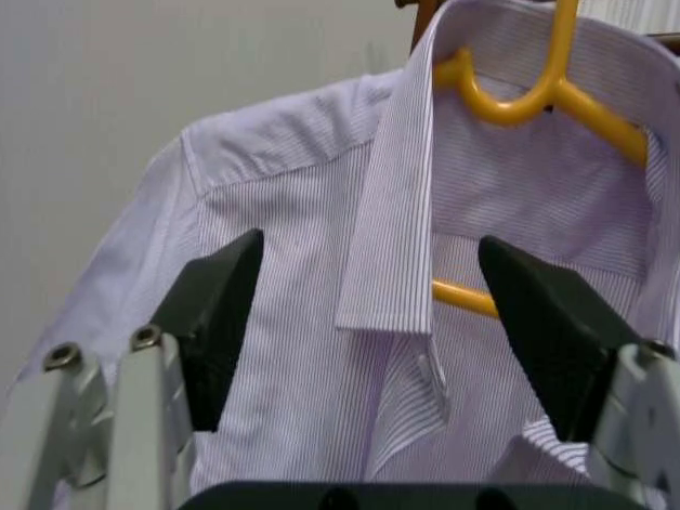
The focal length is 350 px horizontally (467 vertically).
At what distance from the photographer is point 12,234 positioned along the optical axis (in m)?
0.393

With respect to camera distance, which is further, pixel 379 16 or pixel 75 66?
pixel 379 16

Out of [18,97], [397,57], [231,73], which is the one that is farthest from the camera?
[397,57]

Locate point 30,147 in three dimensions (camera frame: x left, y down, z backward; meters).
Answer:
(0.352, -0.092, -0.394)

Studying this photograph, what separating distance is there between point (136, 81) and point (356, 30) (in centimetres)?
41.5

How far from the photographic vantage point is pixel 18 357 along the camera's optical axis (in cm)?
40.5

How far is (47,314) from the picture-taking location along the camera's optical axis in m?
0.421

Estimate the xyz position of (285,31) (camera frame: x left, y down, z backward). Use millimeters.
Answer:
(92, -282, -589)

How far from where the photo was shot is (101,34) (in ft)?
1.388

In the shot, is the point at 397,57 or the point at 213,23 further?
the point at 397,57

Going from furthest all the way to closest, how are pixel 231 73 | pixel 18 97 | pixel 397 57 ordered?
pixel 397 57, pixel 231 73, pixel 18 97

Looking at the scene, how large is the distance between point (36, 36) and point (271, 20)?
0.308 metres

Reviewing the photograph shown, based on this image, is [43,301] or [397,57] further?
[397,57]

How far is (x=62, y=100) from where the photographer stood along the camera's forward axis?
0.407 meters

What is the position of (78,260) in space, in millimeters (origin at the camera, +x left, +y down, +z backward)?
(329, 5, -436)

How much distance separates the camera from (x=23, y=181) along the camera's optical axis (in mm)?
394

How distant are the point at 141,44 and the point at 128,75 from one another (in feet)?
0.115

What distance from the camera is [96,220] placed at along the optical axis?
44.4 centimetres

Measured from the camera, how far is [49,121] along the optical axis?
402 mm

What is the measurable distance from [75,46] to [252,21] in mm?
242

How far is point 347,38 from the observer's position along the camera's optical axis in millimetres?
677

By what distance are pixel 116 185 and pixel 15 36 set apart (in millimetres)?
146

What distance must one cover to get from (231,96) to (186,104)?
0.227ft
